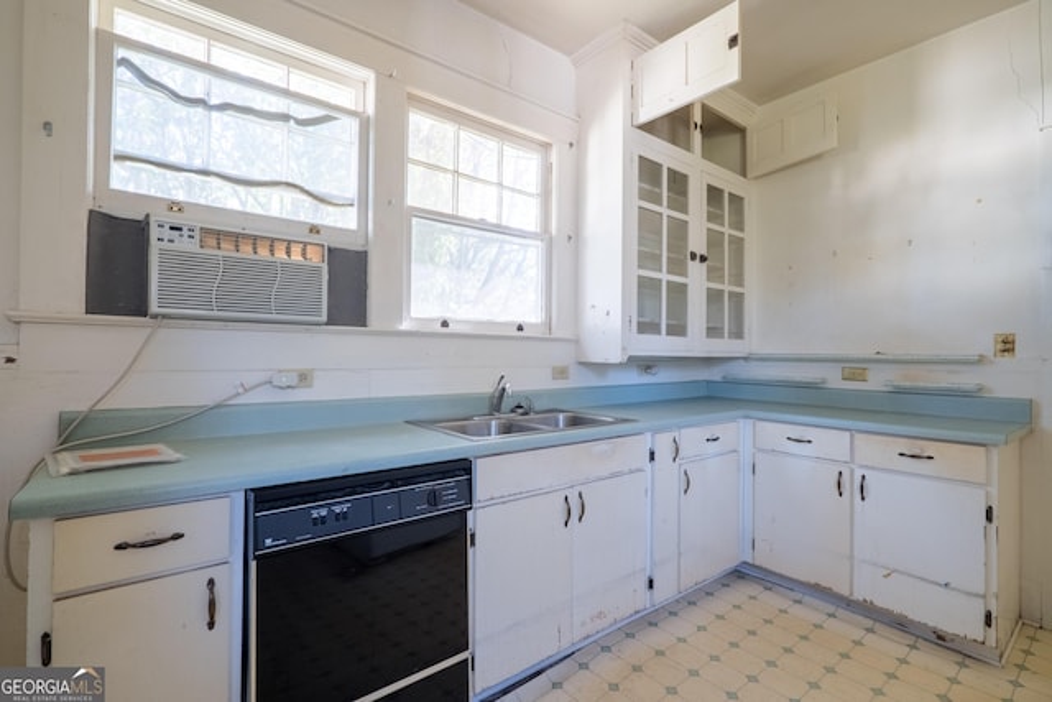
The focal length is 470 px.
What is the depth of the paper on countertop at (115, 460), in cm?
118.2
